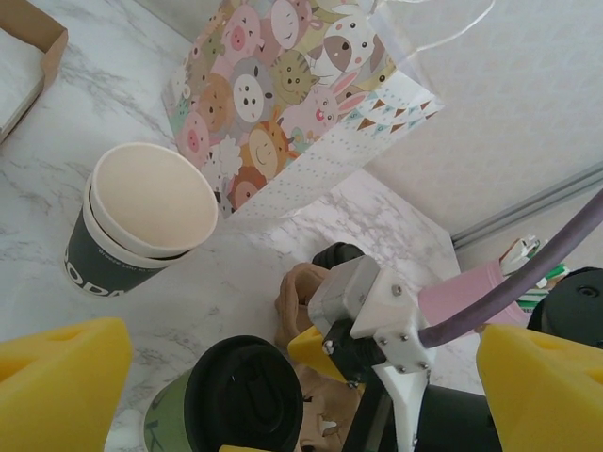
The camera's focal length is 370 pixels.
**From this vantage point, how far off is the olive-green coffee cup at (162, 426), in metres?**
0.249 metres

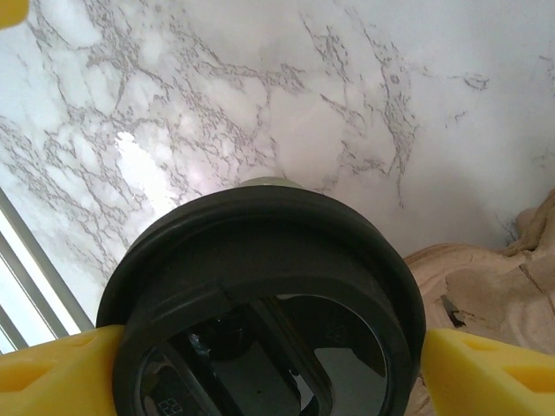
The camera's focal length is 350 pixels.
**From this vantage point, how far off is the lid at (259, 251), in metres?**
0.083 metres

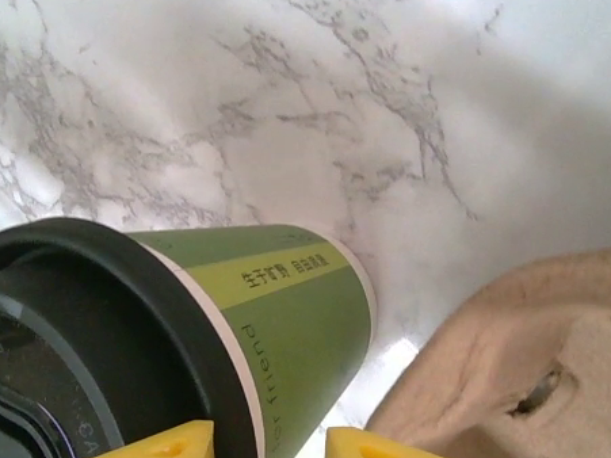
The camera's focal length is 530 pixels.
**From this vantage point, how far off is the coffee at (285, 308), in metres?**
0.128 metres

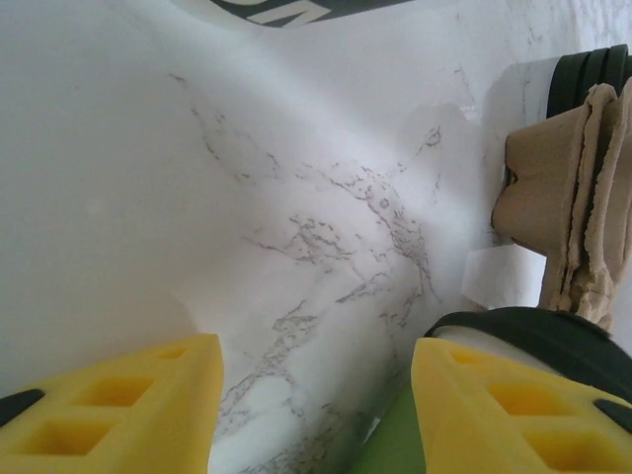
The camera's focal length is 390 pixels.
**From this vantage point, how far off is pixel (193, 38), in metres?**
0.086 metres

